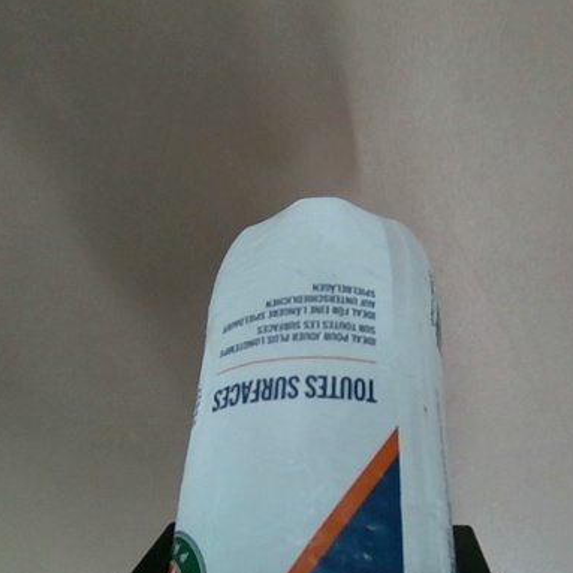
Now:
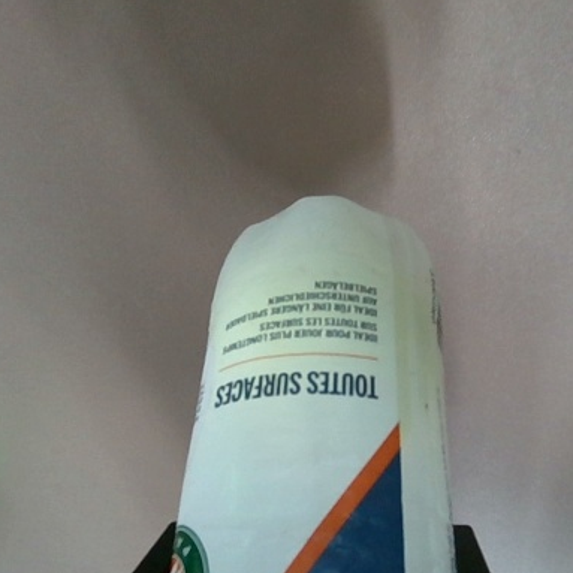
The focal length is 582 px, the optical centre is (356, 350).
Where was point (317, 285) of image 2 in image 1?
moved
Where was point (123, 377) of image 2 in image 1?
[126, 505]
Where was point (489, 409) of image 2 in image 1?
[460, 482]
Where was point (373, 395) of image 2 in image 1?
moved
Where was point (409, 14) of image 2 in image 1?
[335, 185]
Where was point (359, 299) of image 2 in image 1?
moved
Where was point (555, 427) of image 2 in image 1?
[521, 489]
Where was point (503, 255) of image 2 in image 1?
[445, 352]
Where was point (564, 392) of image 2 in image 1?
[522, 457]
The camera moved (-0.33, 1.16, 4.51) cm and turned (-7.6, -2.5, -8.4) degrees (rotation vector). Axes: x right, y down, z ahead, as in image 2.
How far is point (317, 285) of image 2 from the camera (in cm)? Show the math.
Same point in image 1: it moved, so can't triangulate
Estimated depth ≈ 14.8 cm
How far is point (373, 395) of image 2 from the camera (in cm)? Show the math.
Same point in image 1: it moved, so can't triangulate
Estimated depth ≈ 13.3 cm
